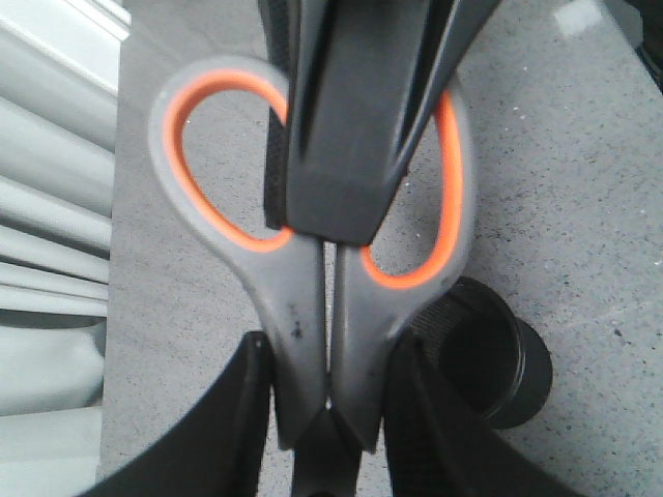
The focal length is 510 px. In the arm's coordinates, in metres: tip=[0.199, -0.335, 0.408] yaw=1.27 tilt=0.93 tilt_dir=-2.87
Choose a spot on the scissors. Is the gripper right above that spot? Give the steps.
Scissors: at (312, 312)
Spot straight below the gripper: (330, 373)
Gap right in the image ≈ 0.006 m (measured parallel to the ground, though from here the point appears left of the landing spot)
Gap up in the image ≈ 0.010 m
Image right, in the arm's axes = (cos(yaw), sin(yaw)) = (cos(1.27), sin(1.27)) = (0.296, 0.955)
Image up, in the arm's axes = (-sin(yaw), cos(yaw)) = (-0.955, 0.296)
Move = gap right × image right + gap up × image up = 0.006 × (0.296, 0.955) + 0.010 × (-0.955, 0.296) = (-0.008, 0.009) m
Goal = tip + move = (0.199, -0.335) + (-0.008, 0.009) = (0.191, -0.326) m
Distance to move = √((-0.008)² + 0.009²) = 0.012 m
Lined up (within 0.02 m)? 0.012 < 0.02, so yes
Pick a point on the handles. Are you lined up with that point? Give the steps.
Handles: at (448, 186)
Spot straight below the gripper: (330, 373)
Gap right in the image ≈ 0.031 m
Gap up in the image ≈ 0.039 m
Image right, in the arm's axes = (cos(yaw), sin(yaw)) = (cos(1.27), sin(1.27)) = (0.296, 0.955)
Image up, in the arm's axes = (-sin(yaw), cos(yaw)) = (-0.955, 0.296)
Move = gap right × image right + gap up × image up = 0.031 × (0.296, 0.955) + 0.039 × (-0.955, 0.296) = (-0.028, 0.041) m
Goal = tip + move = (0.199, -0.335) + (-0.028, 0.041) = (0.171, -0.294) m
Distance to move = √((-0.028)² + 0.041²) = 0.050 m
Lined up (within 0.02 m)? 0.050 ≥ 0.02, so no
